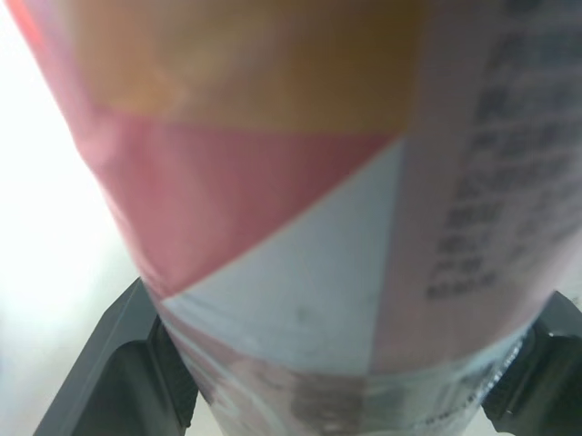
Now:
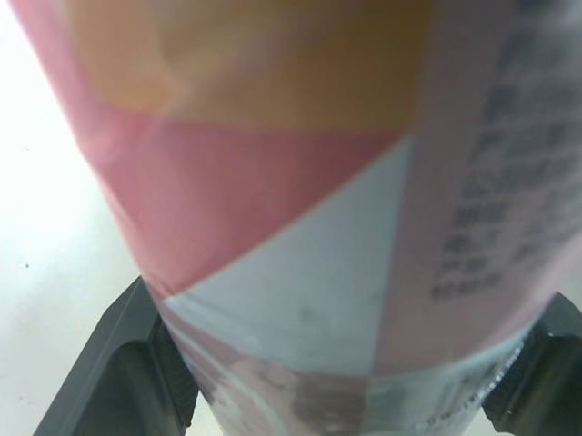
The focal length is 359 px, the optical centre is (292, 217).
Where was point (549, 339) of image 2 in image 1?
on the gripper
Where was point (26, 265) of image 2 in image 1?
hidden
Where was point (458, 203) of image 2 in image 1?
moved
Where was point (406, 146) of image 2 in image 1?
moved
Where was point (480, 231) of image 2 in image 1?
moved
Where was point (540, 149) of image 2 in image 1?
moved
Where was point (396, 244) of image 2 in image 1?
moved
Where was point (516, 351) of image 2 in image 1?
moved
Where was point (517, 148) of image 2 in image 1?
moved
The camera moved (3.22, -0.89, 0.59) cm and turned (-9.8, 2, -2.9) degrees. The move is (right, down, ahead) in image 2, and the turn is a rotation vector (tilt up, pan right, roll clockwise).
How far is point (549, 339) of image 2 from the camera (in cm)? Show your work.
In image 1: it moves with the camera, so can't triangulate
Depth ~ 5.8 cm
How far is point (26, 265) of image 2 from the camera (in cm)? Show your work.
In image 1: hidden, so can't triangulate
Depth ~ 12.2 cm
